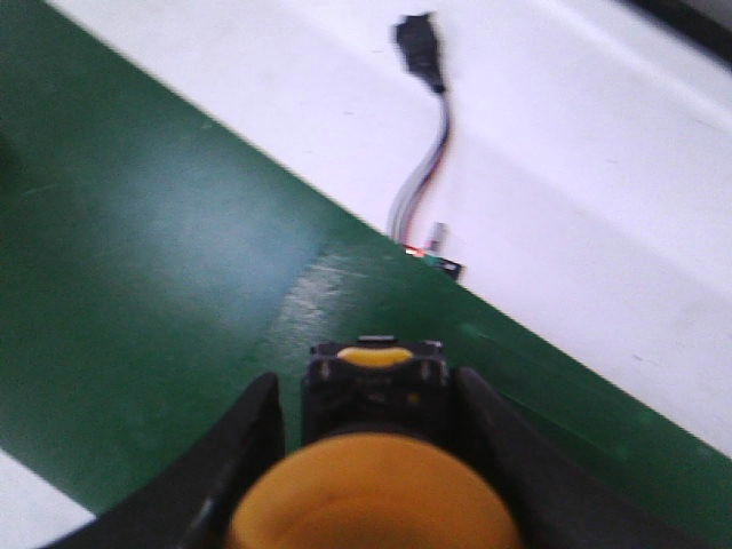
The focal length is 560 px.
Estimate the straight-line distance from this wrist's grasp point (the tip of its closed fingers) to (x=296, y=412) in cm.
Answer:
7.4

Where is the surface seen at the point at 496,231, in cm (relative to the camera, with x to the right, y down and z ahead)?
(6.8, -1.5, 28.6)

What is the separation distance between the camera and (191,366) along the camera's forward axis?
0.708 ft

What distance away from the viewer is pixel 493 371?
0.212 metres

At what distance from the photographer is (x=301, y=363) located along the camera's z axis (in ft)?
0.706

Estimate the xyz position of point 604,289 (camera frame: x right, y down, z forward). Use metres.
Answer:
(0.121, 0.014, 0.283)

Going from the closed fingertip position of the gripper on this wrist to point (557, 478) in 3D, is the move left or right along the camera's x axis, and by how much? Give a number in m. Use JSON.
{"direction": "right", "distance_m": 0.023}

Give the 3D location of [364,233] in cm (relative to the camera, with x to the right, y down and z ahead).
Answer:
(0.1, -1.1, 21.7)

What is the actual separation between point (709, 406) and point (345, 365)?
25.3 centimetres

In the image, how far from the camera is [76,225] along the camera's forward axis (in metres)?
0.222

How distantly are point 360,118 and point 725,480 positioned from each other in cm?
22.1

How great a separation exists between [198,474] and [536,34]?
28.6 cm

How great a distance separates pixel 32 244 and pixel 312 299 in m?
0.112

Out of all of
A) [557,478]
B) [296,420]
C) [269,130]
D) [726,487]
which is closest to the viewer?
[557,478]

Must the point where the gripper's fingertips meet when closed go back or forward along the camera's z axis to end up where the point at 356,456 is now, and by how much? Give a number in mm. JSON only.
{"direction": "back", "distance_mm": 42}

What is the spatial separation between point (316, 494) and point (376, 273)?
14.8cm

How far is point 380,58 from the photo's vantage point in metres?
0.296

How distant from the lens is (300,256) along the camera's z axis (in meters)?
0.218

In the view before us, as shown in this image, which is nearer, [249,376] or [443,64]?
[249,376]

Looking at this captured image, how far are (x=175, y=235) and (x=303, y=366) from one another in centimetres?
7.1

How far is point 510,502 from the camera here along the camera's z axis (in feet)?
0.242

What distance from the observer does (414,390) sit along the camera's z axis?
9.9cm

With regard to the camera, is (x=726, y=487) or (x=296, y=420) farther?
(x=726, y=487)

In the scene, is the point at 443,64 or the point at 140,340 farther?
the point at 443,64

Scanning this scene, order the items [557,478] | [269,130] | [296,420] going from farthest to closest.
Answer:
[269,130] > [296,420] > [557,478]

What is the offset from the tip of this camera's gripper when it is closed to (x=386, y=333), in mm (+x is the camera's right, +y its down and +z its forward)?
(6, -4, 98)

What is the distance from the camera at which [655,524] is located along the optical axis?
64 mm
